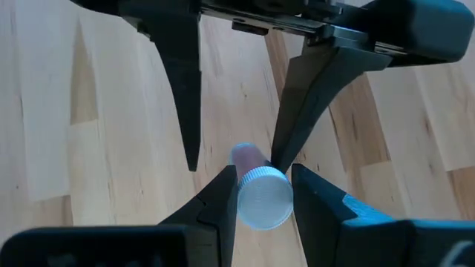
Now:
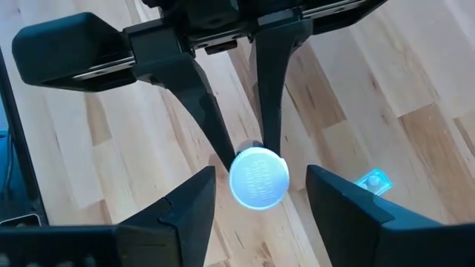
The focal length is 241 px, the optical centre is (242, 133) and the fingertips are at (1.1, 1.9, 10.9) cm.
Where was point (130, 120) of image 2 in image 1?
[127, 102]
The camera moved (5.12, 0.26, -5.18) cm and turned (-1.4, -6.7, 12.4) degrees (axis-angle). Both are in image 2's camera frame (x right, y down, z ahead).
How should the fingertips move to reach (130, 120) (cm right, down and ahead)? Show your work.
Match in image 1: (127, 102)
Lens distortion: small
With the camera's turn undone = (127, 102) rotated by (1.4, 6.7, -12.4) degrees = (155, 119)
Parallax in x = 155 − 130 = 25 px
Pixels from centre = 155 − 242 = -87 px
Depth = (focal length × move right − pixels from centre × move ahead) / parallax = (241 × 5.12 − (-87) × (-5.18)) / 25 = (1233.92 − 450.66) / 25 = 783.26 / 25 = 31.3 cm
Right of the camera ≈ -14.7 cm
Down from the camera ≈ -1.7 cm
From the fingertips = (right, down, depth) − fingertips = (-14.7, -1.7, 31.3) − (1.1, 1.9, 10.9) = (-15.8, -3.6, 20.4) cm
Between the fingers? no
